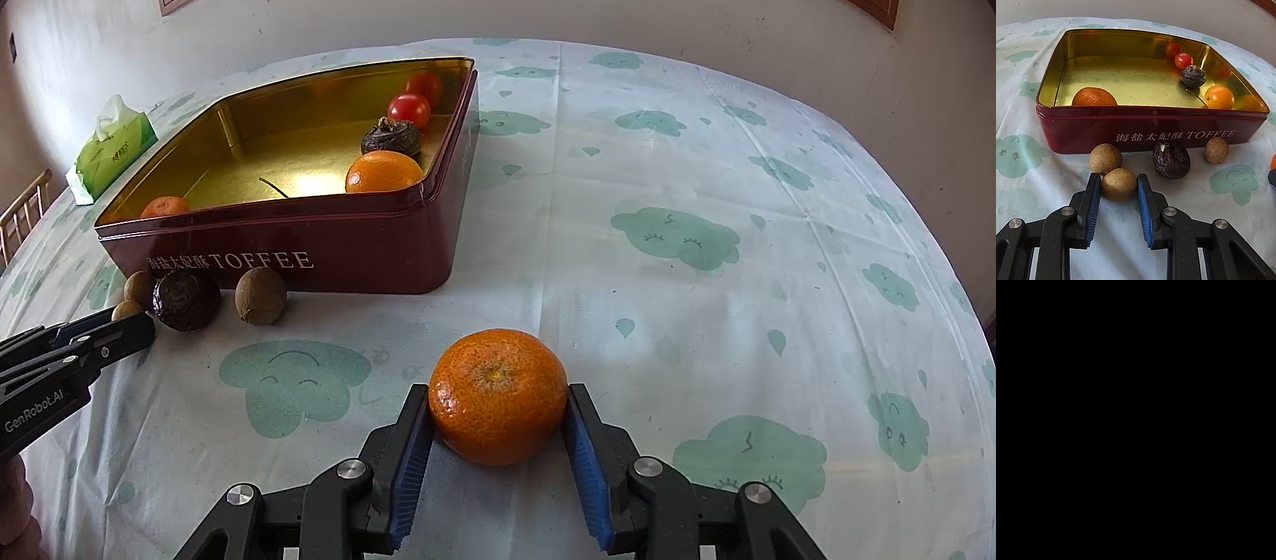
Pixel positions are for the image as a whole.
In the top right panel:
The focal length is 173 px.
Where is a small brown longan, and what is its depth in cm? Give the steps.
Position in the image: (1118, 188)
Opposite edges: (1117, 168), (1120, 202)
Size in pixels = sqrt((1120 - 1117)^2 + (202 - 168)^2) = 34 px
Actual size: about 2.3 cm
Depth = focal length * actual size / size in pixels = 173 * 2.3 / 34 = 11.7 cm
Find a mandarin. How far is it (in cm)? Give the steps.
Position in the image: (1094, 97)
Opposite edges: (1073, 96), (1113, 96)
Size in pixels = 1113 - 1073 = 40 px
Actual size: about 3.4 cm
Depth = focal length * actual size / size in pixels = 173 * 3.4 / 40 = 14.7 cm
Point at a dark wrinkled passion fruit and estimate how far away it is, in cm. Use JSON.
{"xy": [1171, 159], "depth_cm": 12.0}
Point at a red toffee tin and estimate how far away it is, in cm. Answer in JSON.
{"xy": [1144, 126], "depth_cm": 12.6}
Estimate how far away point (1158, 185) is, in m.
0.132
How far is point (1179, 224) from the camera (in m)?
0.067
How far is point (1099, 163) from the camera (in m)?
0.123
